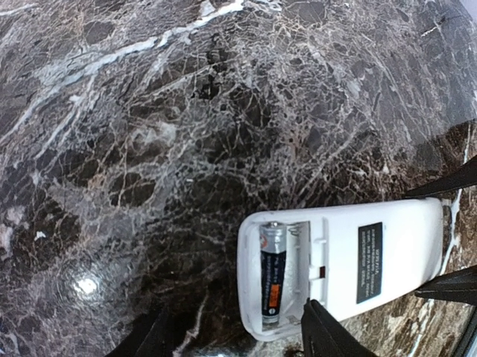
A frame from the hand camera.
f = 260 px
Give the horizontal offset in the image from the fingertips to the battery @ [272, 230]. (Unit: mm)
12 to the right
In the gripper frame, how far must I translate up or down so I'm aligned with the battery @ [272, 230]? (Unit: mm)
33 up
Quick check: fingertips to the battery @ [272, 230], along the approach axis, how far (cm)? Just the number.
1.3
